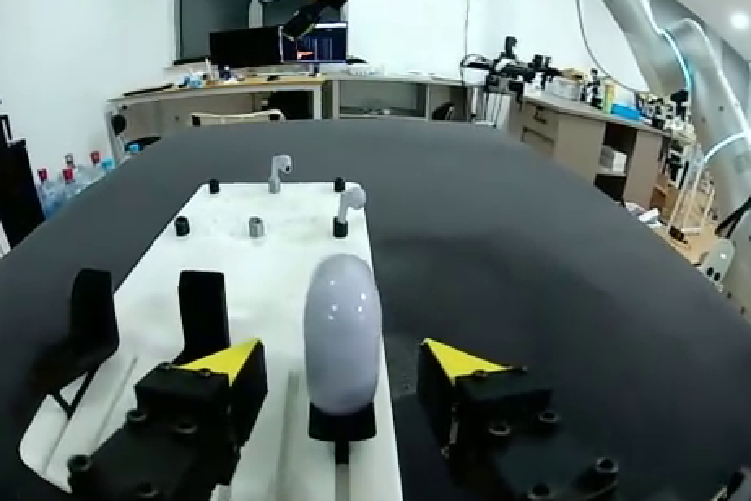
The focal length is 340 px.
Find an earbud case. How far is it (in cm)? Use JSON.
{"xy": [342, 327], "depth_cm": 8.9}
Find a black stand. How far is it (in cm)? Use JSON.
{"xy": [204, 303], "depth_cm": 13.2}
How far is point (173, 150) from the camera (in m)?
0.493
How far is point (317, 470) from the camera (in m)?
0.096
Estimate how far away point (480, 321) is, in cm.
17.3
